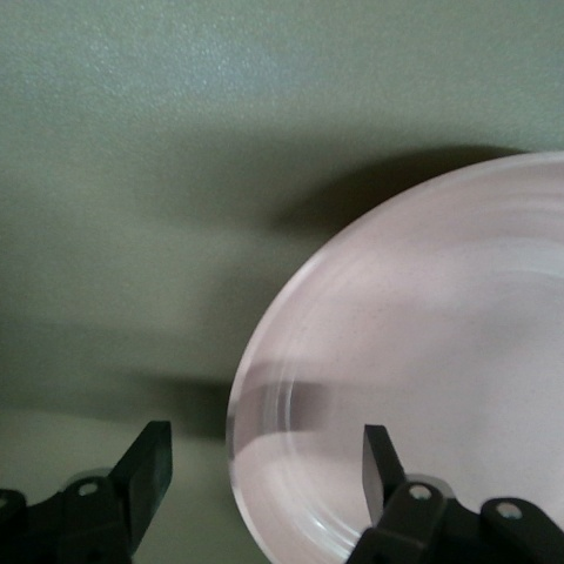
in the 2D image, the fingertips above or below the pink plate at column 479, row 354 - below
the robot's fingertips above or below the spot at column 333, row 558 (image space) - above
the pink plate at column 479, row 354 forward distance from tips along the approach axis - 0.008 m
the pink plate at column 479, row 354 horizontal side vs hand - right
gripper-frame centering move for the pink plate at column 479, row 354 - 0.079 m right, 0.037 m up
